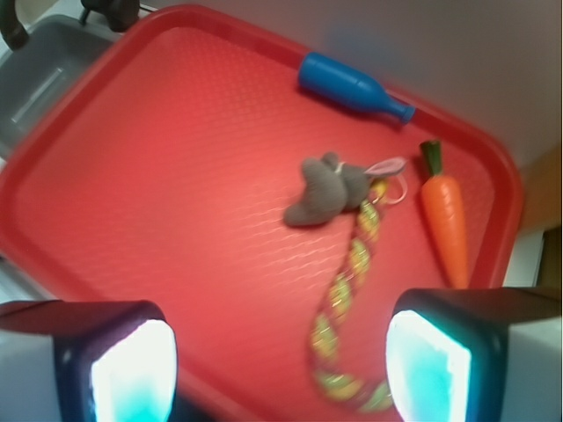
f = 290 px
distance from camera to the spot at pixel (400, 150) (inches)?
11.6
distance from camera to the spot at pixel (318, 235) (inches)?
10.6
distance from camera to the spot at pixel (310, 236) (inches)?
10.5
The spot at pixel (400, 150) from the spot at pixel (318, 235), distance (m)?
0.128
